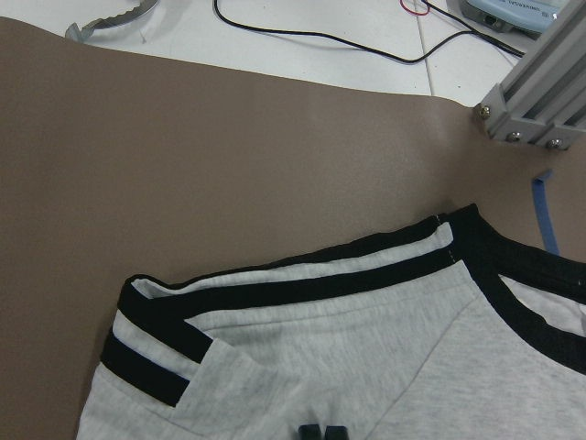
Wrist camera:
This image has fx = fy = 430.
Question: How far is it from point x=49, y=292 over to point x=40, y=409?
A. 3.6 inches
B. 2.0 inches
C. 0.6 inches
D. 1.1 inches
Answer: B

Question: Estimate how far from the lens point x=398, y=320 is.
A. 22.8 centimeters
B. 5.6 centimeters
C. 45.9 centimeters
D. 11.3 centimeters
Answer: A

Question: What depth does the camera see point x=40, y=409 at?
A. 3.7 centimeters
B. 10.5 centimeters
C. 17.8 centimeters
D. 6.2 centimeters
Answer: C

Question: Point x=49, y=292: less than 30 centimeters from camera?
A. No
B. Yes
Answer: B

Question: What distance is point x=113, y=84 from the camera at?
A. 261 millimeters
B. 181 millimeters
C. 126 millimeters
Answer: A

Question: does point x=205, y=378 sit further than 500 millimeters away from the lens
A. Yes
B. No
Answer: B

